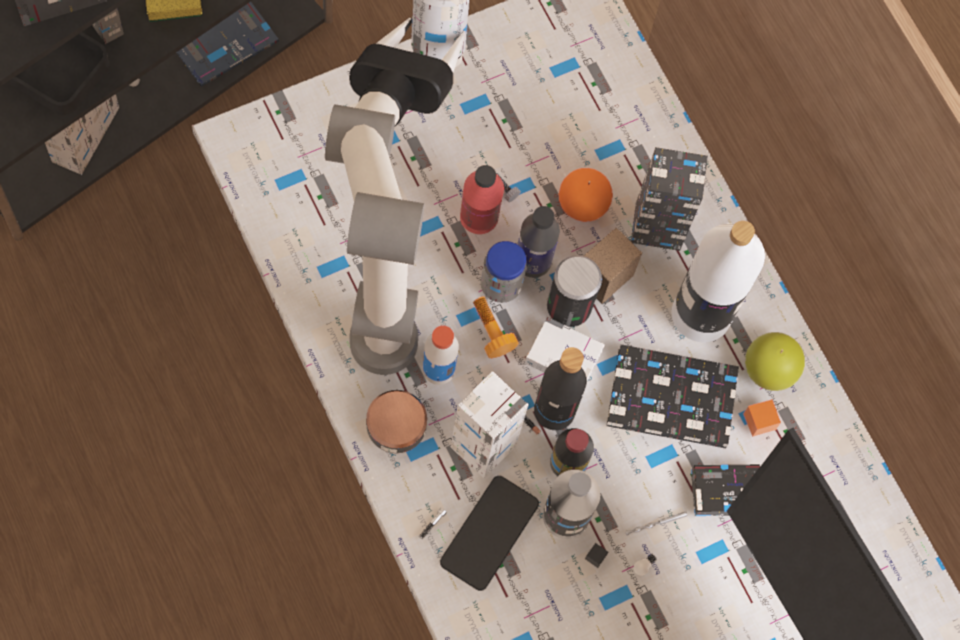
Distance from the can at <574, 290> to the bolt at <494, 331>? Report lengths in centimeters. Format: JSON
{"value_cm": 14}
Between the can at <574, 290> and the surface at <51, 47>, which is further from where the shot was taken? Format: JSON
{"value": "surface at <51, 47>"}
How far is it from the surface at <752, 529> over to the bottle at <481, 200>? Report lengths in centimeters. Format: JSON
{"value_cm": 60}
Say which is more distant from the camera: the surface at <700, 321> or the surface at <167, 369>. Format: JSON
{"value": "surface at <167, 369>"}
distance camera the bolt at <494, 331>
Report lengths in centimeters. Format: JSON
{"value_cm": 262}
